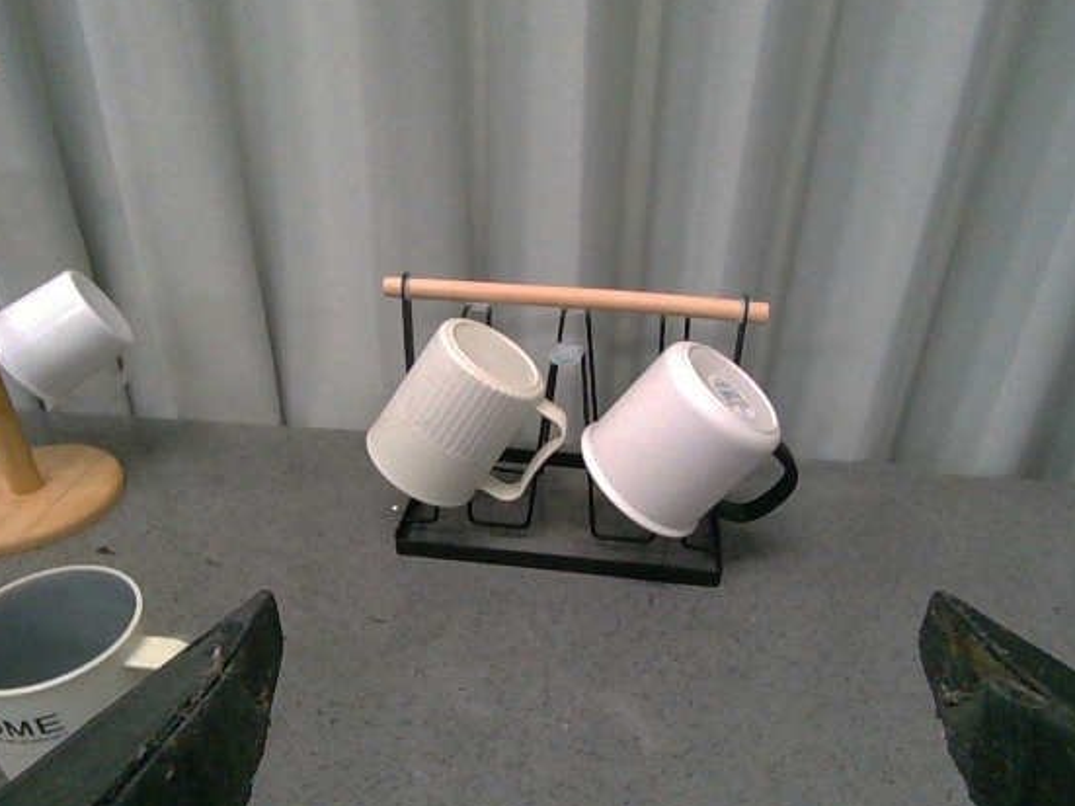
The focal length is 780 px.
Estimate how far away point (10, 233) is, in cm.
60.6
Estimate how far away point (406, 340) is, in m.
0.524
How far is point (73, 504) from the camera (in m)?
0.578
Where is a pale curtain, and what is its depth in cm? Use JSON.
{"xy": [484, 118], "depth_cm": 58.7}
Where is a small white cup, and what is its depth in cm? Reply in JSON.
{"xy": [59, 334], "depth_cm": 51.4}
